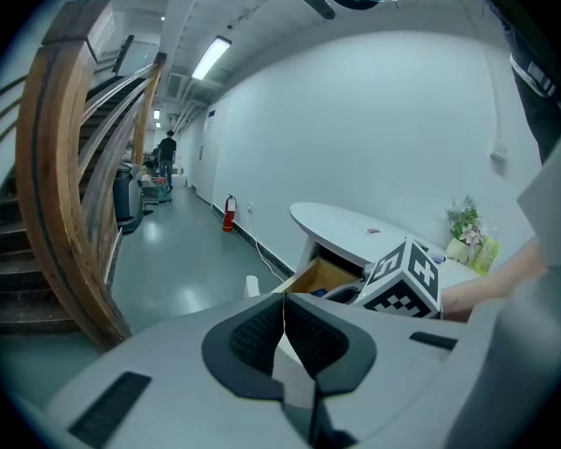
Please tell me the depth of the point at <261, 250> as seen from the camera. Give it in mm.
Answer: ~1540 millimeters.
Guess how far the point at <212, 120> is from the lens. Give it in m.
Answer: ~2.414 meters.
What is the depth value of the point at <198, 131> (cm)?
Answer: ~332.6 centimeters.
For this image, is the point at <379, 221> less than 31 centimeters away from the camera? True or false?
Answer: False.
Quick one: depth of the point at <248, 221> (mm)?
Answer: ~1690 millimeters.
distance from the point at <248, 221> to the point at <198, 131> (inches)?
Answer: ~146.3 inches.
